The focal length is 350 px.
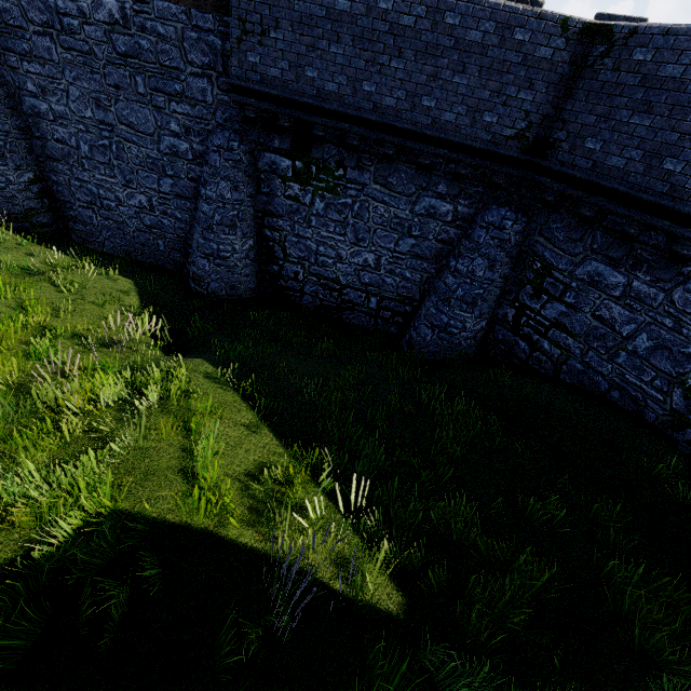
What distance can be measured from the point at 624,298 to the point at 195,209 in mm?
12772

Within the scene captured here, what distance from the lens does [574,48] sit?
7.26 meters

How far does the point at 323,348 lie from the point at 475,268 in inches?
194

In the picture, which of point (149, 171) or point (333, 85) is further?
point (149, 171)

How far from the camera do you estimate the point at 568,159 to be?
310 inches

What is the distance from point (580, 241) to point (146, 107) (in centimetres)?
1287

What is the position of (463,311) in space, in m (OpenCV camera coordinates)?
(3.44, -0.99, 10.06)

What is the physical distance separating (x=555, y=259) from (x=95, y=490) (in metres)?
10.6

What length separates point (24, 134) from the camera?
11.9 meters

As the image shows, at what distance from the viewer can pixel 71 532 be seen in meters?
3.86

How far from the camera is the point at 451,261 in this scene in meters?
10.2

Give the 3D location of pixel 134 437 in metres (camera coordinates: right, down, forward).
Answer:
(-3.36, 1.47, 5.50)

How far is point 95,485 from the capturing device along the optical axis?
433 cm

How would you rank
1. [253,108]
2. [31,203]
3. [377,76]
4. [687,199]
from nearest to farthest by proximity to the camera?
[687,199]
[377,76]
[253,108]
[31,203]

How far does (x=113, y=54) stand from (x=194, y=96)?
2.56 meters

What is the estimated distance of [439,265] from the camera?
11016mm

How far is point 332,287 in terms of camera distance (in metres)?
12.5

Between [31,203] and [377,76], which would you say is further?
[31,203]

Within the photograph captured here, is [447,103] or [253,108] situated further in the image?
[253,108]

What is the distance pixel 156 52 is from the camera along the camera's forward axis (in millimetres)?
9656

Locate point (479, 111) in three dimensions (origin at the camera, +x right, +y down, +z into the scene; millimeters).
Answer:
(3204, -5571, 8234)

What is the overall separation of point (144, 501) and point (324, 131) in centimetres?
956

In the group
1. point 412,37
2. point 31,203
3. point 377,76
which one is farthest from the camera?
point 31,203
